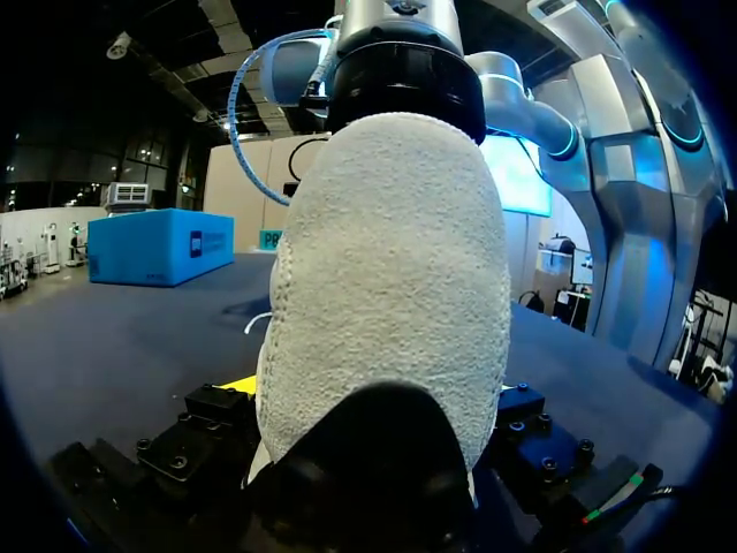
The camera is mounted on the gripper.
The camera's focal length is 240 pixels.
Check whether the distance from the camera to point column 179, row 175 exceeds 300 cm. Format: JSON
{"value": true}

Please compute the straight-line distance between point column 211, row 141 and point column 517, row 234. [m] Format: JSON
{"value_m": 6.574}

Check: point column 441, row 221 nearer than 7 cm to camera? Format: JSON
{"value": true}

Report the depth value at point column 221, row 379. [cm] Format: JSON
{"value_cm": 13.7}

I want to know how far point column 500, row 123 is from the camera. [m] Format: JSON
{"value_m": 0.371}

